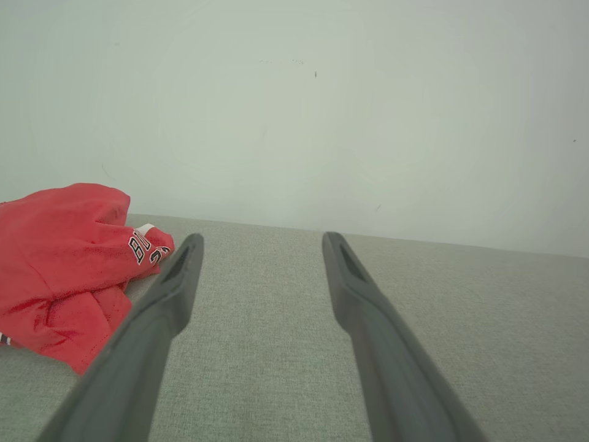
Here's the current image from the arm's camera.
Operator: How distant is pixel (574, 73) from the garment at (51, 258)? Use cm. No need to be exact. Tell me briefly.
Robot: Straight line: 89 cm.
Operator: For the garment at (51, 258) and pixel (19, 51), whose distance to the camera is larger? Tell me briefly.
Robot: pixel (19, 51)
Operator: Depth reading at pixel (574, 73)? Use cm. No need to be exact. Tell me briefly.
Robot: Depth: 61 cm.
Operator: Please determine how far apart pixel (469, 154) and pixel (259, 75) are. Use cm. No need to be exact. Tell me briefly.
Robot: roughly 45 cm
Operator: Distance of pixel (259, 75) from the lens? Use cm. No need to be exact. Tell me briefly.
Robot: Looks like 55 cm.
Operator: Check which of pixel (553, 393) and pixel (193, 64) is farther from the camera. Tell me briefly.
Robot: That would be pixel (193, 64).
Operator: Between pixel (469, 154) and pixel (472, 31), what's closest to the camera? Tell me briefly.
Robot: The nearer one is pixel (472, 31).
